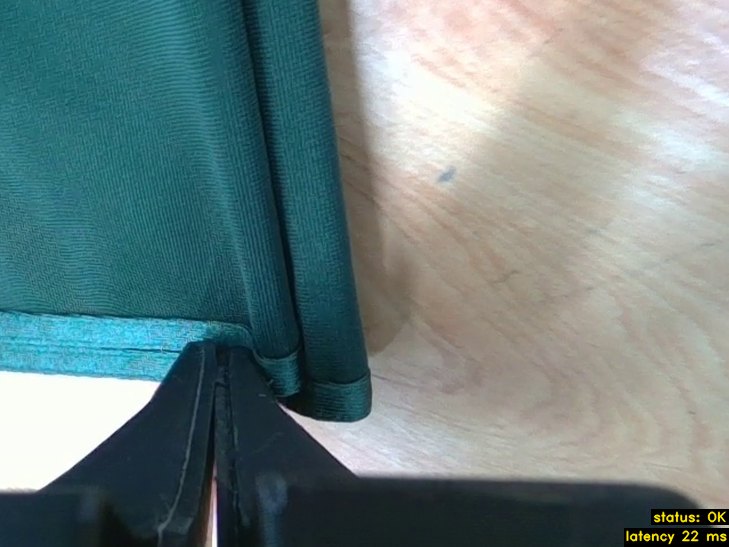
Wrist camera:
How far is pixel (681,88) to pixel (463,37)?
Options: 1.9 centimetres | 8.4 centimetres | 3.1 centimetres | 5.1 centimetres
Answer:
3.1 centimetres
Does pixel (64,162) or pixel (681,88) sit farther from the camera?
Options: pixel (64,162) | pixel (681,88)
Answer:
pixel (64,162)
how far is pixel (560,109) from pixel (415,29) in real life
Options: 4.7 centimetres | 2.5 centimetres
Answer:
2.5 centimetres
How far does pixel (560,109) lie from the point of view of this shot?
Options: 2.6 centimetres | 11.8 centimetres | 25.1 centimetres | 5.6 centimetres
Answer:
11.8 centimetres
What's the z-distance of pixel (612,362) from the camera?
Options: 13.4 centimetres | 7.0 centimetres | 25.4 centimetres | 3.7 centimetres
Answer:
13.4 centimetres
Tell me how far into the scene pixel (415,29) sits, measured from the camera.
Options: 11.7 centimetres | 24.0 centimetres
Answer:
11.7 centimetres
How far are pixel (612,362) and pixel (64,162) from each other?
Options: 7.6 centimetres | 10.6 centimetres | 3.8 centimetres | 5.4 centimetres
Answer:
10.6 centimetres
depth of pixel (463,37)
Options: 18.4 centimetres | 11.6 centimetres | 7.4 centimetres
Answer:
11.6 centimetres
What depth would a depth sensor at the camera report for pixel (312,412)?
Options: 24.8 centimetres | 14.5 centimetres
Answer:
14.5 centimetres
